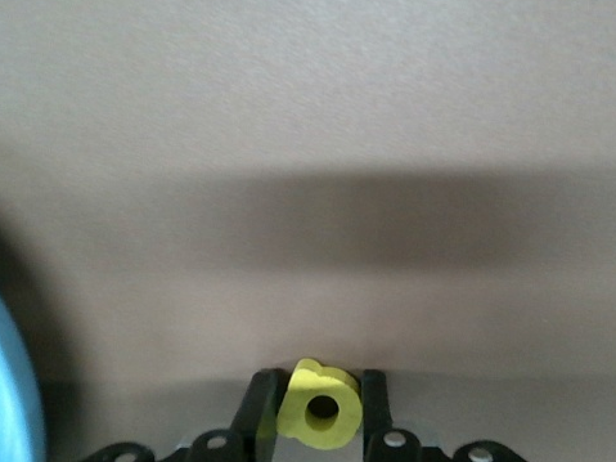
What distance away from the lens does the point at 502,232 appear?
140 mm

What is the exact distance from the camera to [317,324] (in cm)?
15.5

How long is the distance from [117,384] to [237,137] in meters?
0.090

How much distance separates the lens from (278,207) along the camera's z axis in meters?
0.148

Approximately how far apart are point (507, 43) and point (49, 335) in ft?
0.543

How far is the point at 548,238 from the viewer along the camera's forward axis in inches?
5.45

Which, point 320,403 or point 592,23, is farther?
point 320,403

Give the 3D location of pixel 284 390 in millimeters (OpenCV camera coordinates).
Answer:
(-7, 50, 160)

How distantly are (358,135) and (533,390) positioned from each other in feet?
0.309

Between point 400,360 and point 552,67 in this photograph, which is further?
point 400,360

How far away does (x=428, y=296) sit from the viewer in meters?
0.148

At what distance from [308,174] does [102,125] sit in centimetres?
6.3

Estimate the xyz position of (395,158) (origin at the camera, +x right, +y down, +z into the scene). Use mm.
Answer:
(25, -21, 140)

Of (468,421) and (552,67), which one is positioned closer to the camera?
(552,67)

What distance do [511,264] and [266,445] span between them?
87 millimetres

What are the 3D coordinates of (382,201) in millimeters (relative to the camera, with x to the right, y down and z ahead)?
(22, -9, 143)

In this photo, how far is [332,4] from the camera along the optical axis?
13.4cm

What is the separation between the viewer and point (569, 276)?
14.0 cm

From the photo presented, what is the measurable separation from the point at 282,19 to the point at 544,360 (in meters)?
0.126

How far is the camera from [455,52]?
13.1 centimetres

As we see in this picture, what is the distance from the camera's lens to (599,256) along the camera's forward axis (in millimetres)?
137
